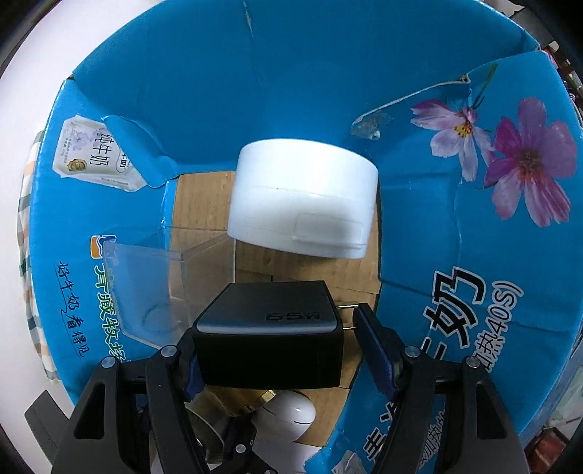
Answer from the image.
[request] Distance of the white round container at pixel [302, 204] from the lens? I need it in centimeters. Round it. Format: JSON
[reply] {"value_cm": 7}
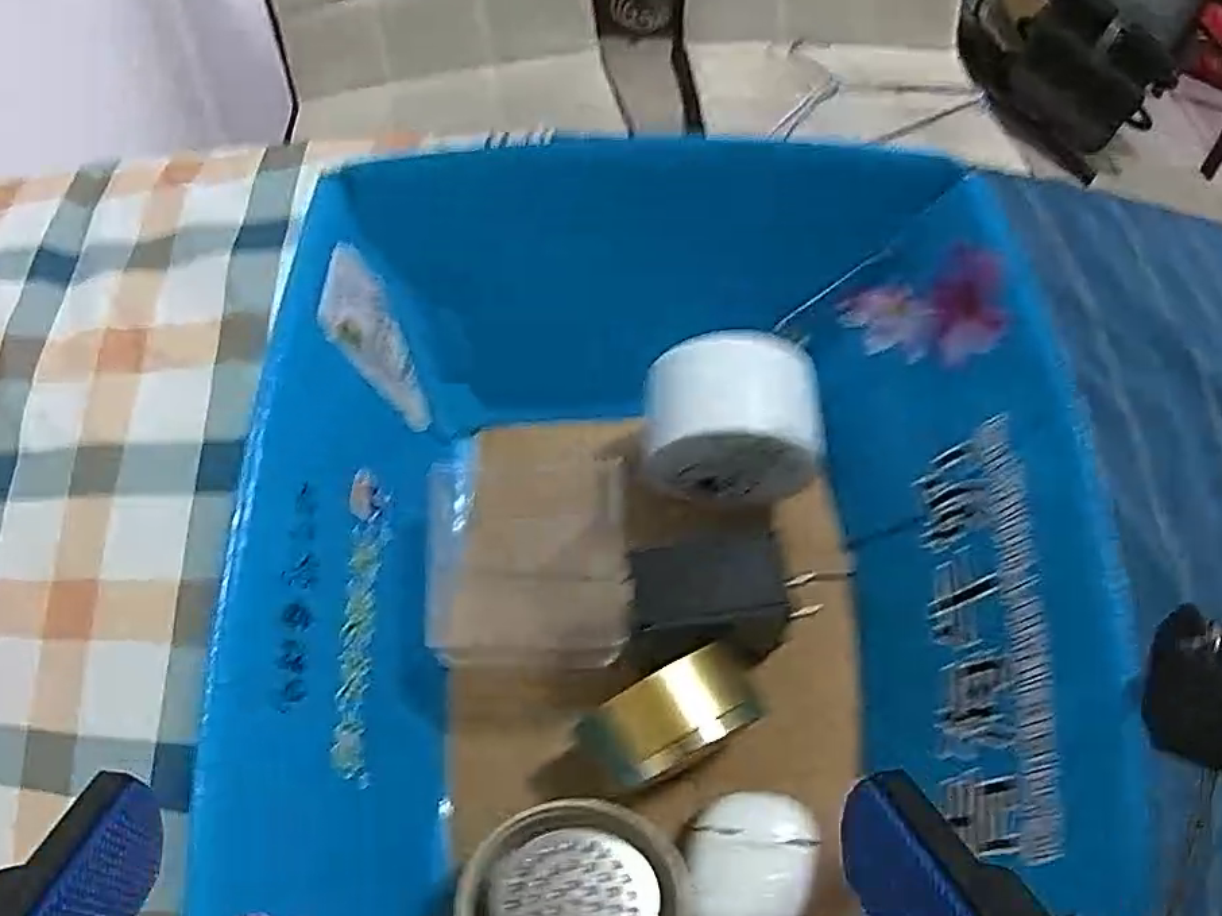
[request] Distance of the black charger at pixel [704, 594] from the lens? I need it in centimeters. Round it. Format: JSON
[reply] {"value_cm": 26}
